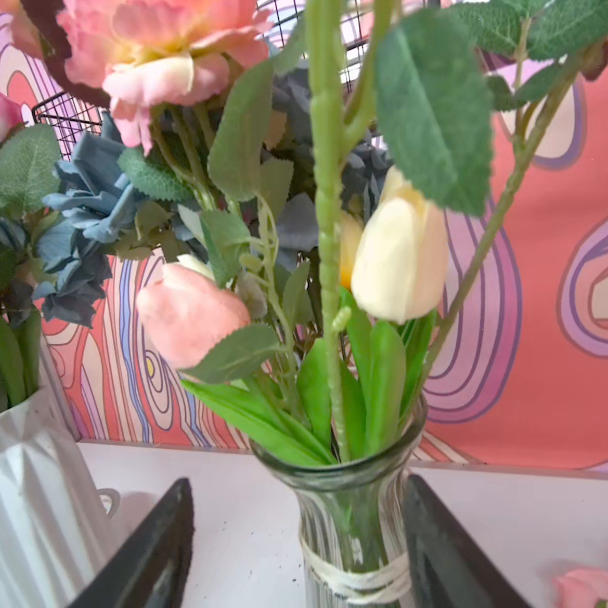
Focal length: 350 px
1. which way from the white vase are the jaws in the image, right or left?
right
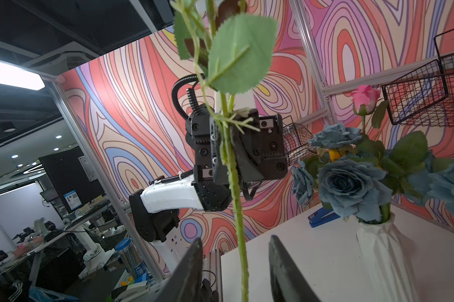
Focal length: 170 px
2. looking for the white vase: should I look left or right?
right
